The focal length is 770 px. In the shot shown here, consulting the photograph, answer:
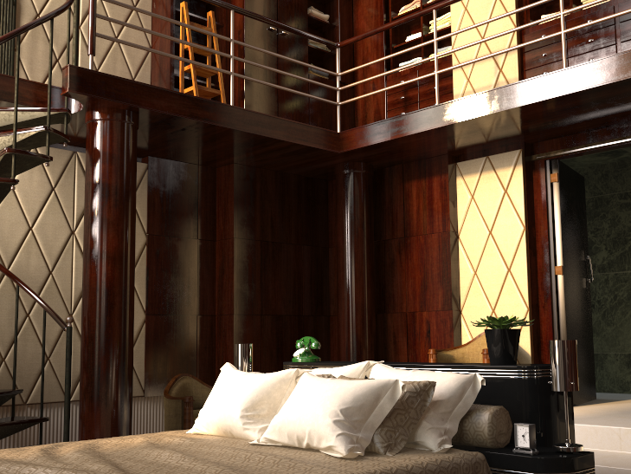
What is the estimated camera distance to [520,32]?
227 inches

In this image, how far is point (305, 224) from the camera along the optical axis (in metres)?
6.71

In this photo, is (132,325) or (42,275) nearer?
(132,325)

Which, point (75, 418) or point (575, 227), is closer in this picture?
point (75, 418)

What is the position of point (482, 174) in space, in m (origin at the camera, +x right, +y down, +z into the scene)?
(1.28, -0.48, 5.83)

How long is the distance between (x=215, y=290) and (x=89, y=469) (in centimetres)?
392

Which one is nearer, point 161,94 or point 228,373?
point 228,373

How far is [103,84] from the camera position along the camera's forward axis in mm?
4614

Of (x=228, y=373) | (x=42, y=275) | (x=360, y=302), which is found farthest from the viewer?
(x=360, y=302)

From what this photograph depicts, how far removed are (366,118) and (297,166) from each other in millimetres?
905

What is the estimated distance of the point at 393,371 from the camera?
3.12 meters

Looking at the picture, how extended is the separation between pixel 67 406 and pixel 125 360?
0.42 m

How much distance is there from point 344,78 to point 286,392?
441 centimetres

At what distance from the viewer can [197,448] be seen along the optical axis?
9.20ft

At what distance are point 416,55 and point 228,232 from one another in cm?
238

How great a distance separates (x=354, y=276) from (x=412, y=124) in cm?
137

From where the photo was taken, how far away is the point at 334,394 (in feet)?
8.84

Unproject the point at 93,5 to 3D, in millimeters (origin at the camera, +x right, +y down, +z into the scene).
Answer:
(-1324, -1382, 4657)

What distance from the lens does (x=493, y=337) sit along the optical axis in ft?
10.2

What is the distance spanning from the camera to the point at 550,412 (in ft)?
9.55

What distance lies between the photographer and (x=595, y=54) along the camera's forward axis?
17.4 feet

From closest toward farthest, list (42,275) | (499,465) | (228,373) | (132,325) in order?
(499,465) < (228,373) < (132,325) < (42,275)

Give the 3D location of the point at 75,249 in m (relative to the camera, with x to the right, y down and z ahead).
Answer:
(-1.70, 0.09, 5.50)
